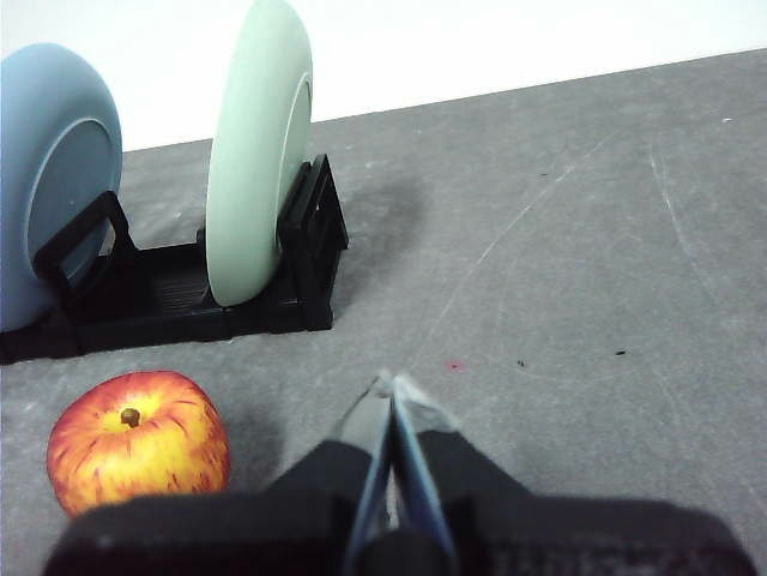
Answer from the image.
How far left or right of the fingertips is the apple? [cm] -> left by 9.8
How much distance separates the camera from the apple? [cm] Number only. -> 20.9
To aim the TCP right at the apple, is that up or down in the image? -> down
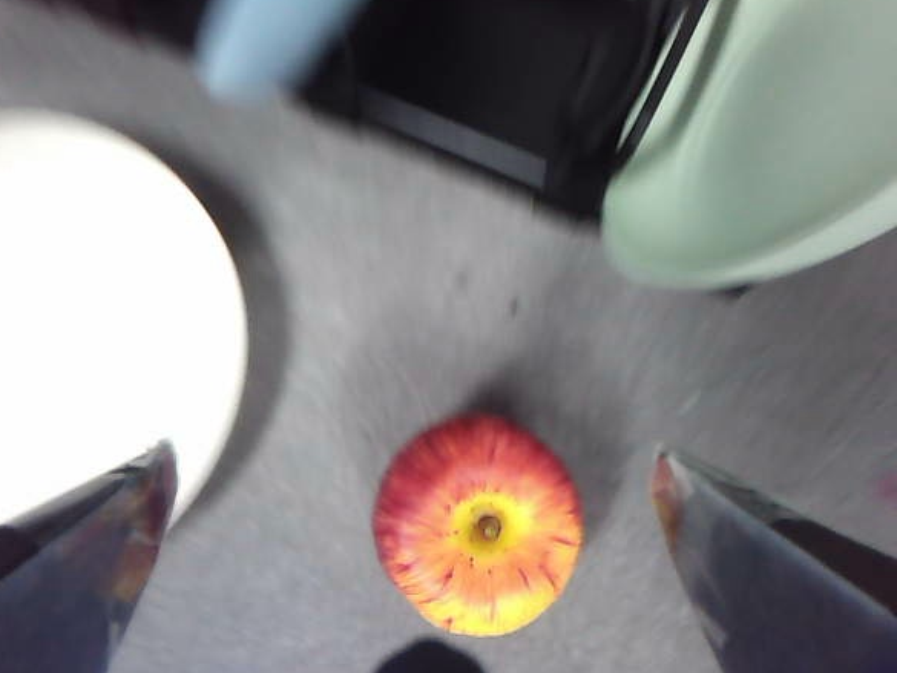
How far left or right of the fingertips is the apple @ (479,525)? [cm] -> right by 1.9
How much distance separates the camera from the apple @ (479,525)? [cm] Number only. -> 21.9
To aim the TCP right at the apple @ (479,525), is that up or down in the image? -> down
